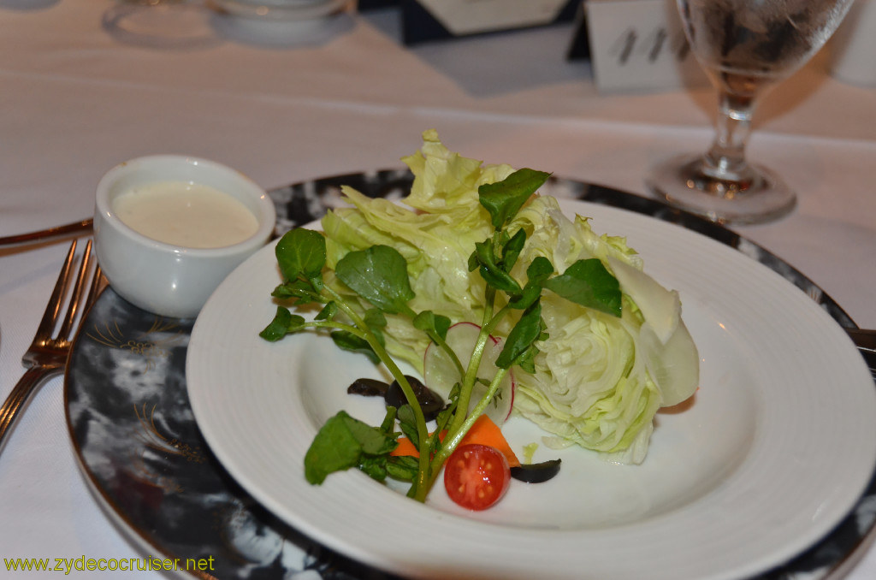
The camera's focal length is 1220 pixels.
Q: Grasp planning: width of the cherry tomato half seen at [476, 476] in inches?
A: 1
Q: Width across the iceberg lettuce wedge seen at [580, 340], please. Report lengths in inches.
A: 3
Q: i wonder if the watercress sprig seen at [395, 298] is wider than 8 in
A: no
